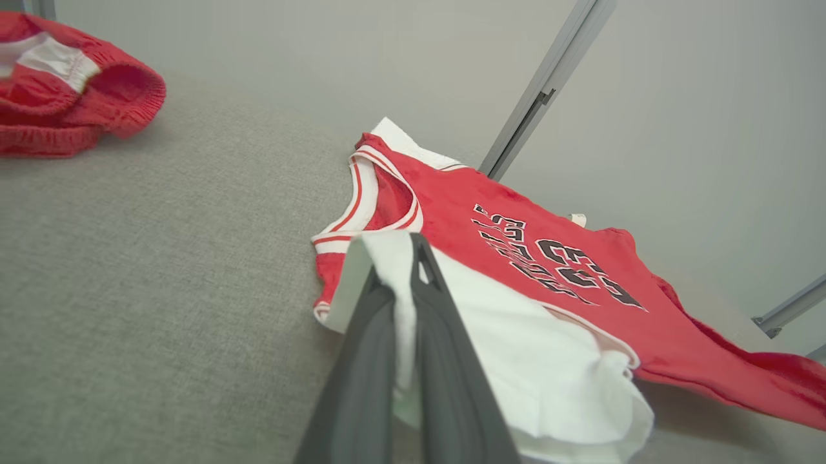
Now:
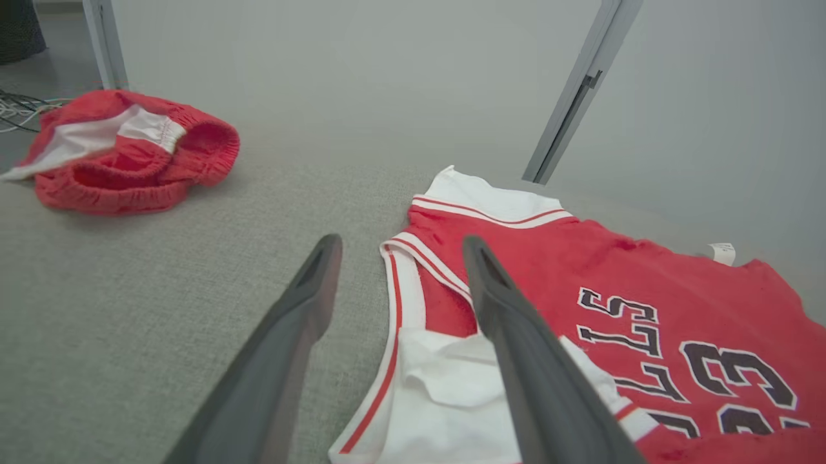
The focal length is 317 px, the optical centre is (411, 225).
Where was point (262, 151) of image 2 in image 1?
[196, 111]
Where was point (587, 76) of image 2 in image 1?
[541, 93]
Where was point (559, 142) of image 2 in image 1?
[510, 152]
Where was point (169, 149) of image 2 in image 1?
[77, 88]
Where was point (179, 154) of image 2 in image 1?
[89, 95]
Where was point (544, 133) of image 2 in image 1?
[497, 140]
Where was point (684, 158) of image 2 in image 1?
[617, 182]
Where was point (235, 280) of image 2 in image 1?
[135, 243]
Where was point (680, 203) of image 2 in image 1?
[609, 223]
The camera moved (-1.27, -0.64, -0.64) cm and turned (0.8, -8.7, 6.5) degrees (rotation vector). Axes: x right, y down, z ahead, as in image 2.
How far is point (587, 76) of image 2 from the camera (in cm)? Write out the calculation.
In image 1: (541, 93)
Lens distortion: small
Without the rotation = (541, 93) rotated by (-0.8, 8.7, -6.5) degrees = (583, 71)
Parallax in y = 71 - 76 = -5 px, too small to triangulate
Estimated depth ~ 62.2 cm
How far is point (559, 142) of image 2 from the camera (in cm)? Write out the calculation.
In image 1: (510, 152)
Lens distortion: small
Without the rotation = (510, 152) rotated by (-0.8, 8.7, -6.5) degrees = (556, 138)
Parallax in y = 138 - 142 = -4 px, too small to triangulate
Estimated depth ~ 70.0 cm
